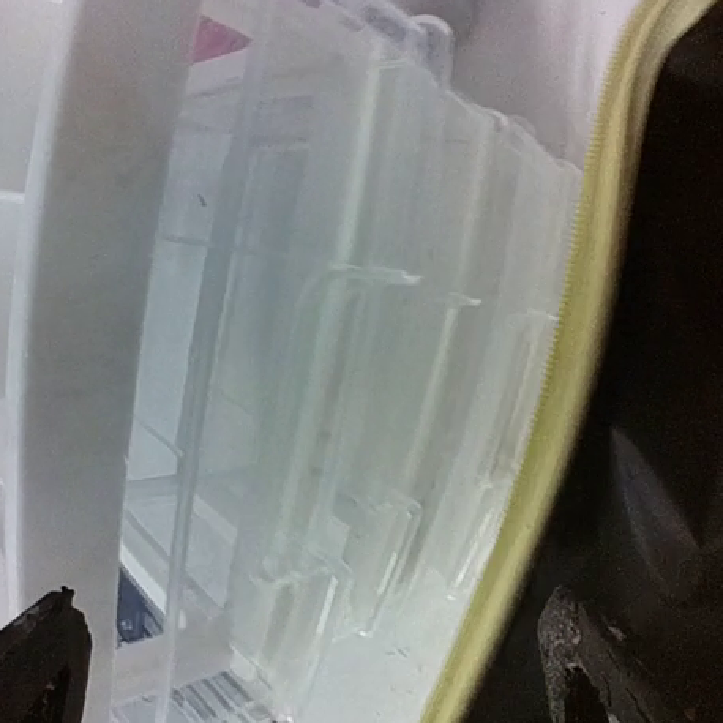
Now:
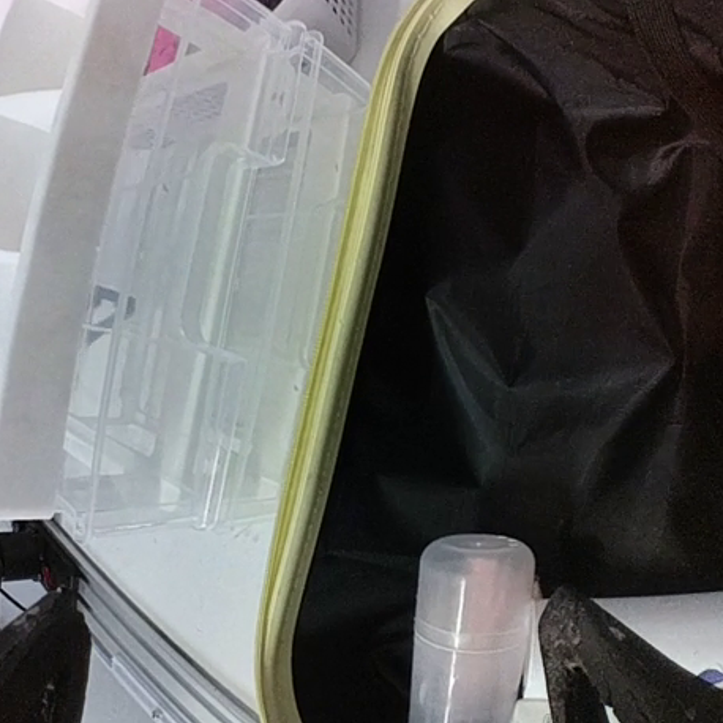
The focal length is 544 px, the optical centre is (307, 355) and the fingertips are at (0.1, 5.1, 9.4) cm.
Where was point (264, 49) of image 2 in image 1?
[373, 56]
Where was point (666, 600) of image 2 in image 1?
out of view
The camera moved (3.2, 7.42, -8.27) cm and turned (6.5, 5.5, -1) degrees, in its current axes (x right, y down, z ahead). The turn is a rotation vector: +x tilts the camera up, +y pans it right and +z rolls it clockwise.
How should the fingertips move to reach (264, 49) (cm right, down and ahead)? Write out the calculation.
Match in image 1: (373, 56)
Lens distortion: too large to triangulate
Depth ≈ 22.6 cm
Right of the camera ≈ -2.0 cm
Down from the camera ≈ -14.3 cm
Offset = (right, down, depth) - fingertips = (-2.0, -14.3, 22.6) - (0.1, 5.1, 9.4) = (-2.1, -19.4, 13.2) cm
Is that point where the fingertips would close? no
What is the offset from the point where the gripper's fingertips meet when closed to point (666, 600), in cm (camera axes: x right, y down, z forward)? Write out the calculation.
Match in image 1: out of view, so can't triangulate
Depth ≈ 17.4 cm
Right of the camera ≈ 14.8 cm
Down from the camera ≈ 10.1 cm
Offset = (right, down, depth) - fingertips = (14.8, 10.1, 17.4) - (0.1, 5.1, 9.4) = (14.7, 5.0, 8.0) cm
Is that point where the fingertips would close? no
